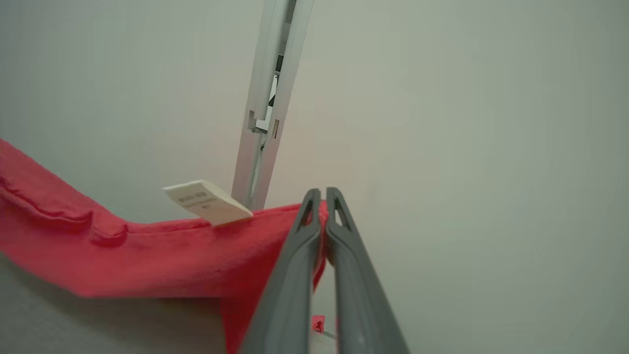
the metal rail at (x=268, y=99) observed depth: 18in
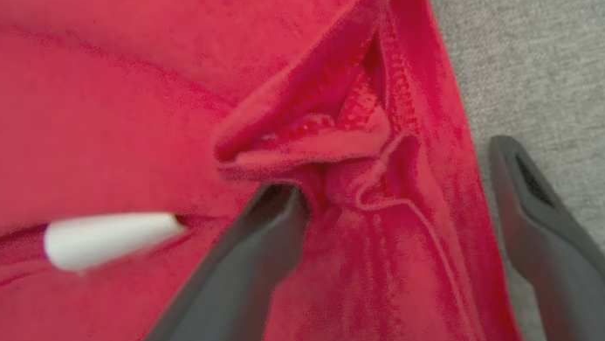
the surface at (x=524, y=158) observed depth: 3in
